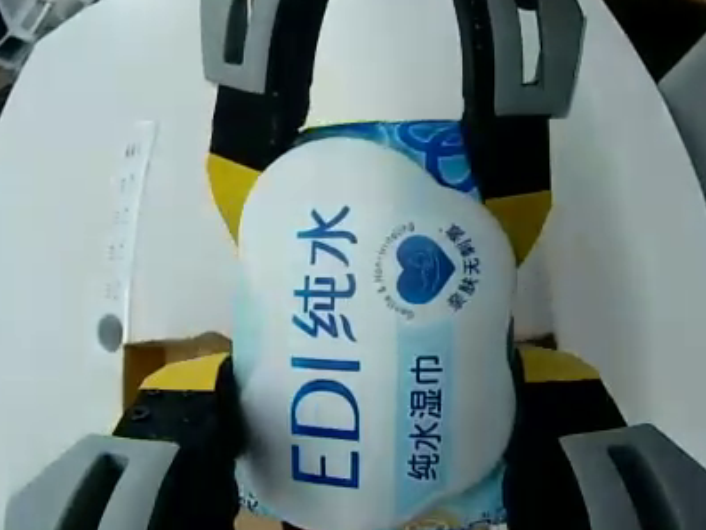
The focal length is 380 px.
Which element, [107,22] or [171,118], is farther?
[107,22]

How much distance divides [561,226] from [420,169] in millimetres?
230

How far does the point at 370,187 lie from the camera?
3.66 inches

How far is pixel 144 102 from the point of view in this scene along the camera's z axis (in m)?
0.399

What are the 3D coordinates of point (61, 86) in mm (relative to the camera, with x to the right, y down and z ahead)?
(-546, -292, 478)

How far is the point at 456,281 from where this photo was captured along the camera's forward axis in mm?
87

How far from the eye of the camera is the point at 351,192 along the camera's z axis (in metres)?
0.094

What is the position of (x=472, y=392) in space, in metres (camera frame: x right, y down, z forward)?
(0.027, 0.031, 0.083)

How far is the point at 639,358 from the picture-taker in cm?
23.1

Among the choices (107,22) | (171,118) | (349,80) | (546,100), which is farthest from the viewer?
(107,22)

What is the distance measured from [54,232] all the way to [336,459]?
502mm

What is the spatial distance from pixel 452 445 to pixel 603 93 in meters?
0.359

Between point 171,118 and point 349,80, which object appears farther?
point 171,118

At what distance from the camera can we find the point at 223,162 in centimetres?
10.4

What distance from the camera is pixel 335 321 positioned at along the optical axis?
0.295 ft

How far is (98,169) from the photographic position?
0.390 meters

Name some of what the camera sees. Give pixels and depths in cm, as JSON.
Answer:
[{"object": "pack", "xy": [370, 328], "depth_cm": 8.8}]

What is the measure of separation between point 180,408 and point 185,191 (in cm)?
31.9
